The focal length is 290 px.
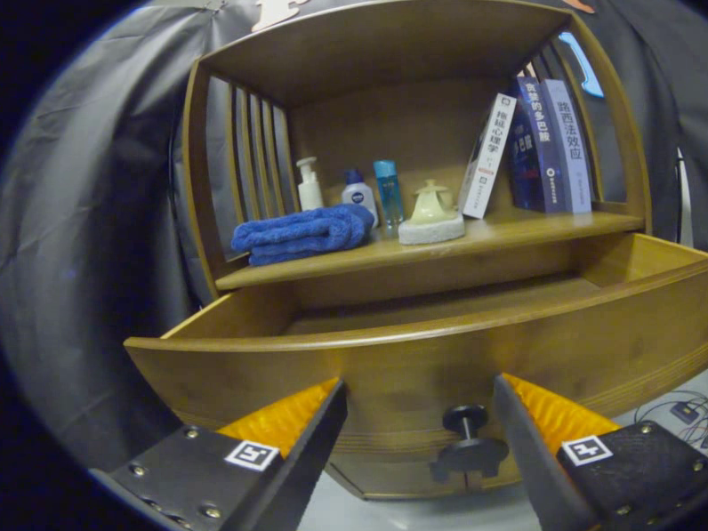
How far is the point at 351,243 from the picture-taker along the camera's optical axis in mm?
354

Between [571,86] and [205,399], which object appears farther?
[571,86]

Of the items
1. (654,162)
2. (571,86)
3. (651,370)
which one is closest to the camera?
(651,370)

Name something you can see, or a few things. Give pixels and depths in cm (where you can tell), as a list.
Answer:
- blue towel [304, 234]: 35.1 cm
- cabinet [415, 164]: 58.4 cm
- drawer knob [467, 444]

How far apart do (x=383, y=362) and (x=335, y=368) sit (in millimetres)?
27

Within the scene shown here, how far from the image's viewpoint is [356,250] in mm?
348

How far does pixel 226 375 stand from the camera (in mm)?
167

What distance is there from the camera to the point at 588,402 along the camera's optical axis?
119 millimetres

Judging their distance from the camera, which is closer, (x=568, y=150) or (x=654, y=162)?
(x=568, y=150)

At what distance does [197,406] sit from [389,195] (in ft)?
1.580

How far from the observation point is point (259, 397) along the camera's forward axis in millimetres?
164

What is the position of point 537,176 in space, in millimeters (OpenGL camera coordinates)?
(274, 164, -366)

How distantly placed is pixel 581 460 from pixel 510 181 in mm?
601

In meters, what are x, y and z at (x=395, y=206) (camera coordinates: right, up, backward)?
(0.075, 0.127, -0.535)

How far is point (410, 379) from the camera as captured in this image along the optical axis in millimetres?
138

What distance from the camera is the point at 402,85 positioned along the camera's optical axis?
0.541m

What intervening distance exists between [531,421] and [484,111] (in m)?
0.674

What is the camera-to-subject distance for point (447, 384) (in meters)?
0.134
